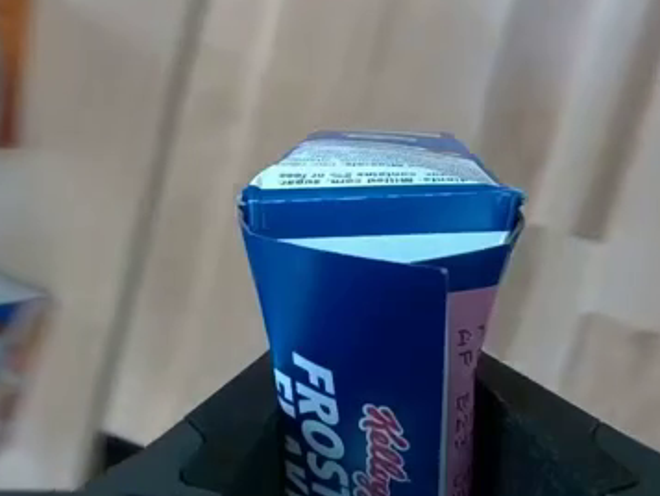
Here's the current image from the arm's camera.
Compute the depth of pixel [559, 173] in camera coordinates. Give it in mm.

Approximately 345 millimeters.

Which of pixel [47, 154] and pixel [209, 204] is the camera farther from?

Pixel [209, 204].

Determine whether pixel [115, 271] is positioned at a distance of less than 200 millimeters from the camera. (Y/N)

N

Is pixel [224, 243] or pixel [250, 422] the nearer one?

That would be pixel [250, 422].

